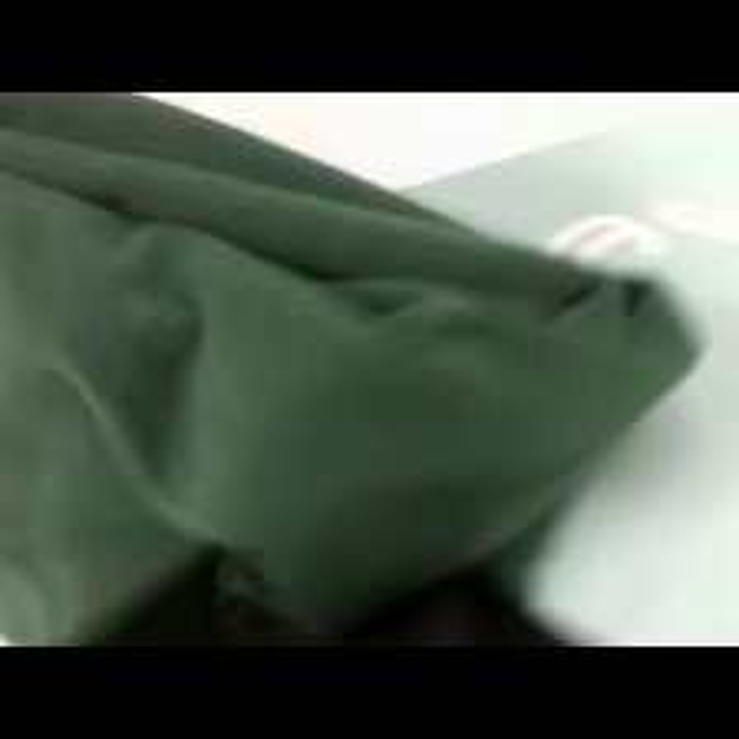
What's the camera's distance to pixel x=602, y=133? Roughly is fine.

5 inches.

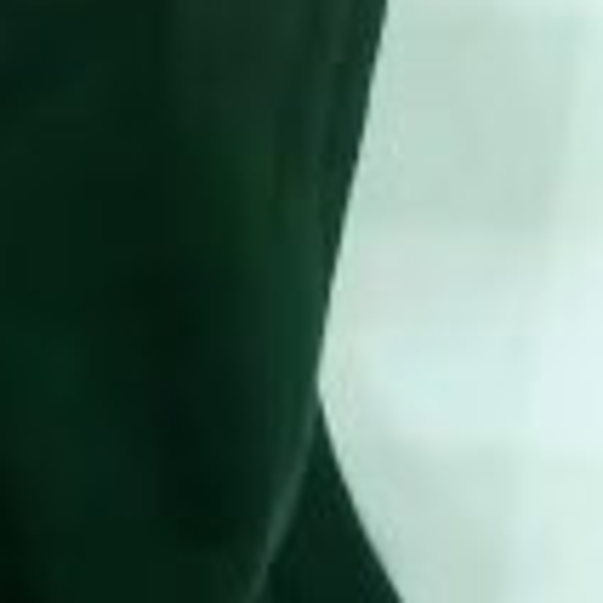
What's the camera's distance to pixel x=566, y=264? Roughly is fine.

11 inches.

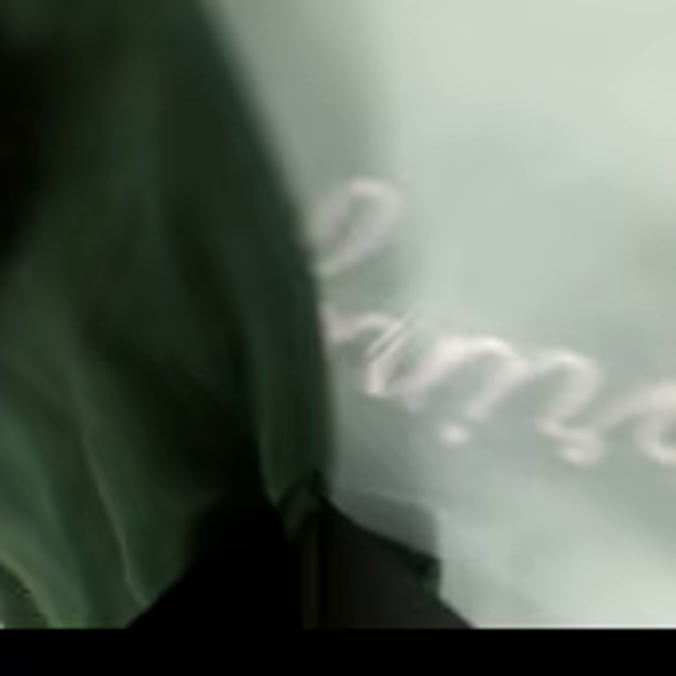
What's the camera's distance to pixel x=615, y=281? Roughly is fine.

5 inches.

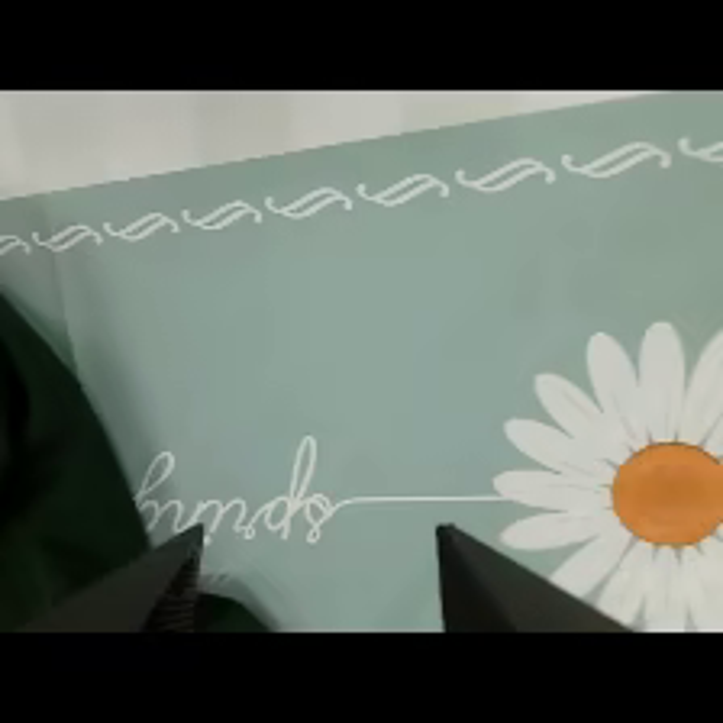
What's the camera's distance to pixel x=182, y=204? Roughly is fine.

12 inches.

